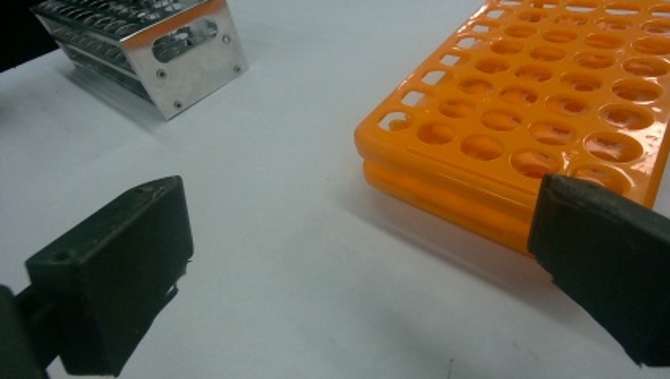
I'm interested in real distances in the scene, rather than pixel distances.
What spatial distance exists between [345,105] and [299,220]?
119mm

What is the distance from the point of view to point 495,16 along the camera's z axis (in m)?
0.243

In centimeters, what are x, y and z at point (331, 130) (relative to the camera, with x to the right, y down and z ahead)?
(-0.3, -4.4, 26.0)

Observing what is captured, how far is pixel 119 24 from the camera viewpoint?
28.5cm

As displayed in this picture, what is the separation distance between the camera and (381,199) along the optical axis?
0.674 feet

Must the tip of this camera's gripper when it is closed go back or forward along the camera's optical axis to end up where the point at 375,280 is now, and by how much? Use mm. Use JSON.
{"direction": "forward", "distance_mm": 59}

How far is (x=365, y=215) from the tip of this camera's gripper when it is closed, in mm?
88

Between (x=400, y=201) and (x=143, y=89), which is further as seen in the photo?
(x=143, y=89)

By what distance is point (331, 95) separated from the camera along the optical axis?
0.960ft

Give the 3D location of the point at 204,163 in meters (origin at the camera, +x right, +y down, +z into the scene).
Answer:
(-0.098, -0.020, 0.260)

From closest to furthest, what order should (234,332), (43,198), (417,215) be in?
(234,332) < (417,215) < (43,198)

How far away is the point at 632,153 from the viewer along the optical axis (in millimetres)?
138

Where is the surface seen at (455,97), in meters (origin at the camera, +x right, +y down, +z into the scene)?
(0.063, -0.048, 0.179)

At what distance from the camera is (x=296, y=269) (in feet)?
0.601

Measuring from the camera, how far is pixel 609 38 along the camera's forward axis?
194 mm

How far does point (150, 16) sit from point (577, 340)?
1.167ft

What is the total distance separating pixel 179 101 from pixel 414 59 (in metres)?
0.217

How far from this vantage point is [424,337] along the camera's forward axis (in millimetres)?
148

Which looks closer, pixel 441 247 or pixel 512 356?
pixel 512 356

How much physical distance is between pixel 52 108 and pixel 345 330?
40.9 centimetres

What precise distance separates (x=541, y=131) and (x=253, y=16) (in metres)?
0.416

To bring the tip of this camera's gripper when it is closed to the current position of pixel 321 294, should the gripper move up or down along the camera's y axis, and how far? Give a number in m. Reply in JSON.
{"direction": "down", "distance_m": 0.046}

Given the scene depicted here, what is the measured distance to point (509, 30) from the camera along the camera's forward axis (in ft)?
0.724

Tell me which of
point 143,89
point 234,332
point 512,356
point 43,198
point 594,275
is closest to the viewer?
point 594,275

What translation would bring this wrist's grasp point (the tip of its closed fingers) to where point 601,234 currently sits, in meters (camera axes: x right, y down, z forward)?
(0.041, 0.002, -0.048)

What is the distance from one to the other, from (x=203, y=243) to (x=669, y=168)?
0.268 meters
